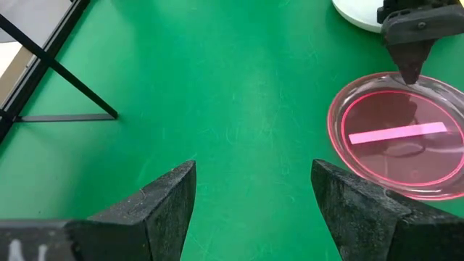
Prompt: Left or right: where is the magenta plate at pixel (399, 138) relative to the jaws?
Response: right

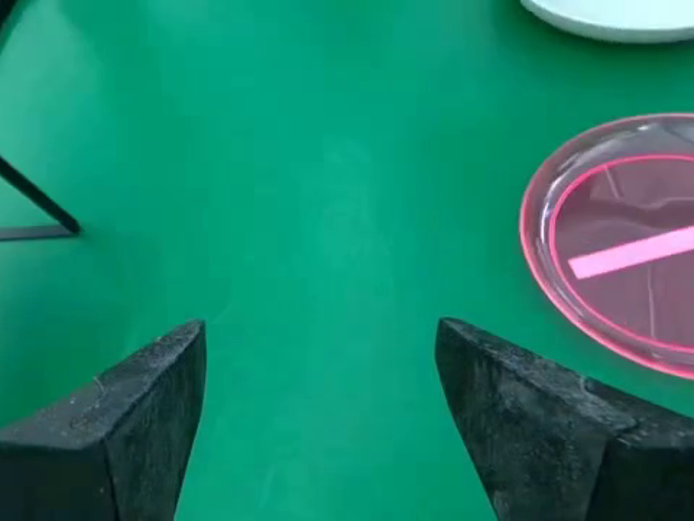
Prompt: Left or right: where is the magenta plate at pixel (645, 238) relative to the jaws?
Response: right

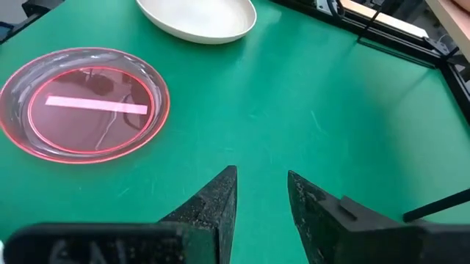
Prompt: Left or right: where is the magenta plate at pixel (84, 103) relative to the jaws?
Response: left

